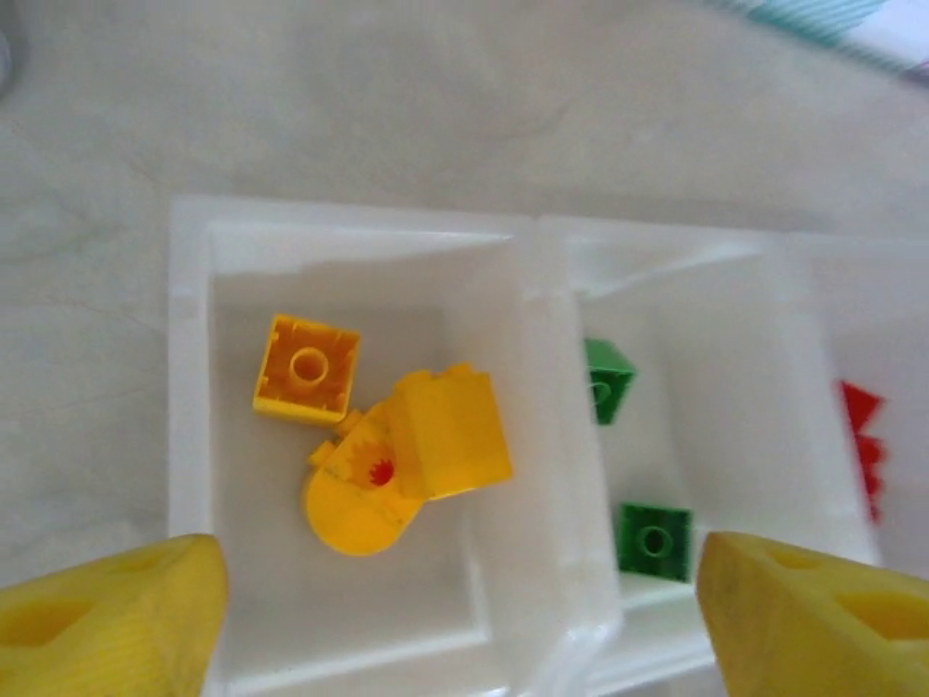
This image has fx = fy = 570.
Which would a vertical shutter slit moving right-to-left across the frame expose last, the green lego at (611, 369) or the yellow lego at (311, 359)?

the yellow lego

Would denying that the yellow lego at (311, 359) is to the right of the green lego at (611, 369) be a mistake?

no

